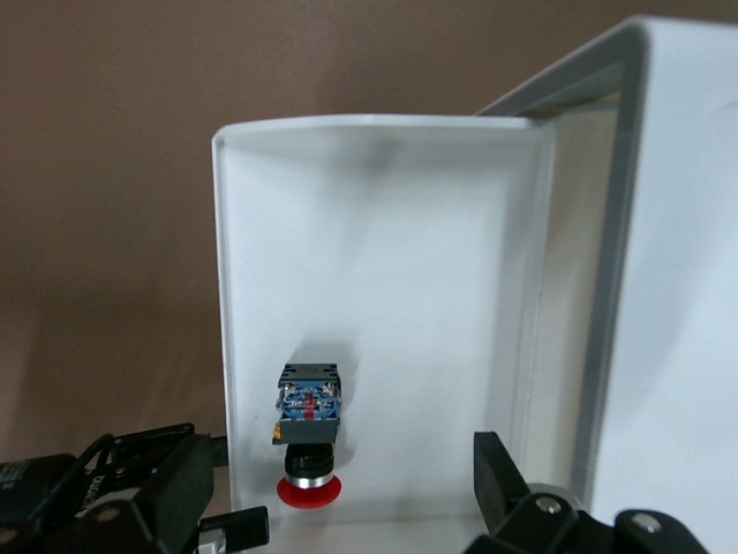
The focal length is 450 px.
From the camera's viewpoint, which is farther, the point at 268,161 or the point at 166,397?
the point at 166,397

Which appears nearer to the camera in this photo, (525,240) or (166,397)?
(525,240)

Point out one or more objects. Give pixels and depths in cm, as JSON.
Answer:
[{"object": "button", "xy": [310, 421], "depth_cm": 25.6}]

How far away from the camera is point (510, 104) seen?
0.250 m

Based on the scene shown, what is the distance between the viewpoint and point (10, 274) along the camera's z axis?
39.3 centimetres

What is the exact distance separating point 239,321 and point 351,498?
144mm

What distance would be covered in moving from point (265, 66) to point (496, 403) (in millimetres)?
329

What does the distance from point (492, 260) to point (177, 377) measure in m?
0.319

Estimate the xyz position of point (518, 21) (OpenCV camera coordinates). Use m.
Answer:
(0.131, -0.230, 0.394)

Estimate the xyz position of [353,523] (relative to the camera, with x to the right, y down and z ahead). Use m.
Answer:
(-0.013, 0.170, 0.308)

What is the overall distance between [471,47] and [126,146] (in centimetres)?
31.4

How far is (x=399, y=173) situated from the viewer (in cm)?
26.4

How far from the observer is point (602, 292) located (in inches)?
6.13

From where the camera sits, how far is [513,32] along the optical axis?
0.396m

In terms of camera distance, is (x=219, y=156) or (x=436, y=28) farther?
(x=436, y=28)

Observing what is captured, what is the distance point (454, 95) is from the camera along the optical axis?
40.2cm

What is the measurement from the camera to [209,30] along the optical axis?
37.1cm

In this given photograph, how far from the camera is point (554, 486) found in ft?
0.628
